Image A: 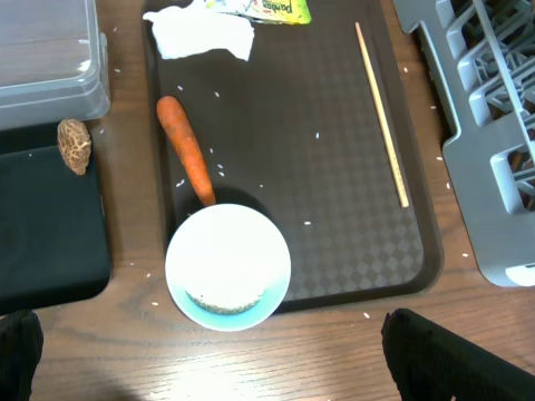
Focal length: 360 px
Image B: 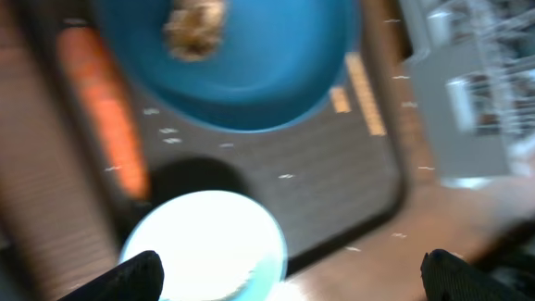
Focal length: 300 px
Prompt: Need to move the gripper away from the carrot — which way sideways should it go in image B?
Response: Right

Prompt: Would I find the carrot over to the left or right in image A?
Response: Left

